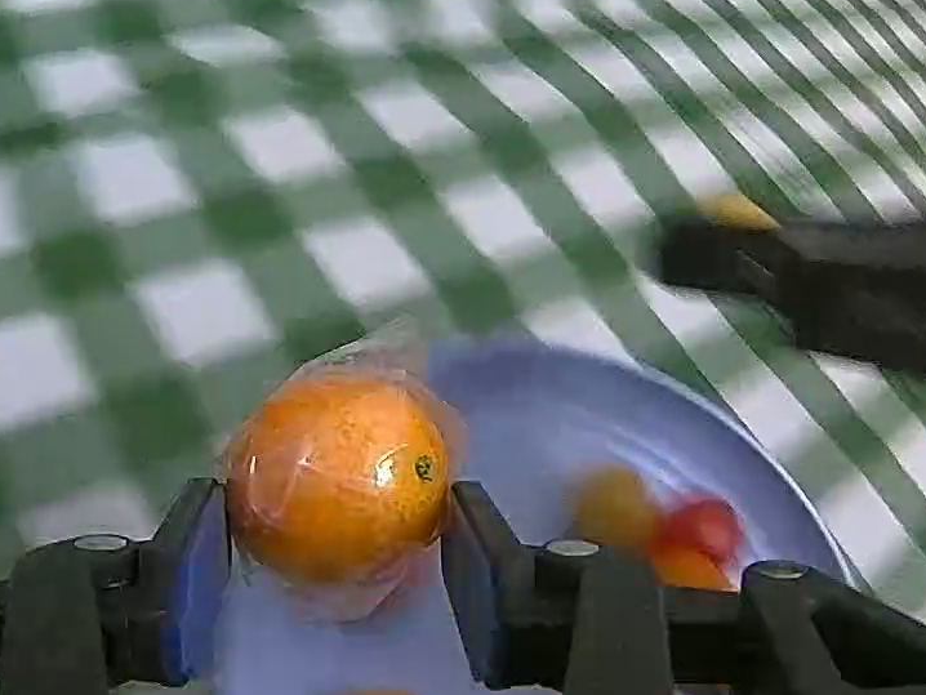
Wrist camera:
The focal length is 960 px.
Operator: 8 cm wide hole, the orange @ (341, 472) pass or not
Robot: Yes.
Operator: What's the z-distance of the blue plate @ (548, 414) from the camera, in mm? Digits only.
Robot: 295
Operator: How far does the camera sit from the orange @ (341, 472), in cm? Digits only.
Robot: 13.7
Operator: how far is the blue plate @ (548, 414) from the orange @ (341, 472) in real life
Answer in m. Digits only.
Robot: 0.171
